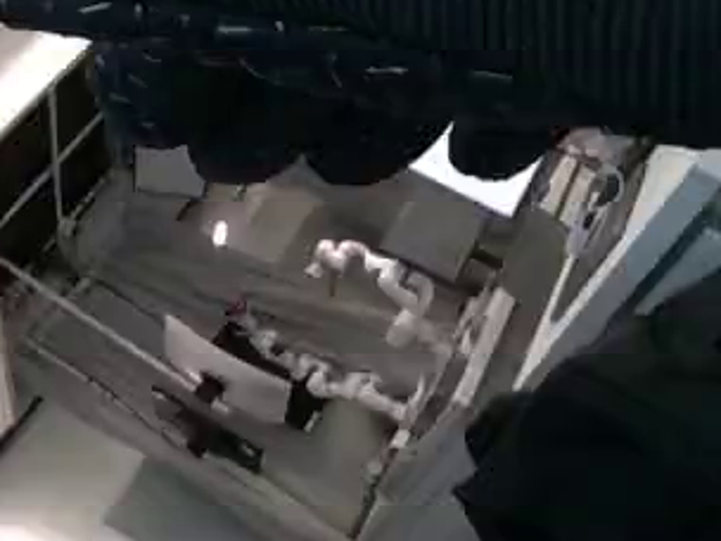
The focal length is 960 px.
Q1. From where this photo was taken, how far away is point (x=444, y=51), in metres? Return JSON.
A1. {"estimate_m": 0.074}

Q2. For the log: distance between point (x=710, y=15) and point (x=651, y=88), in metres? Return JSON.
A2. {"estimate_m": 0.006}

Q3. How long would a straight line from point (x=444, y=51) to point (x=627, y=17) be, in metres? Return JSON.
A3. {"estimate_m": 0.013}

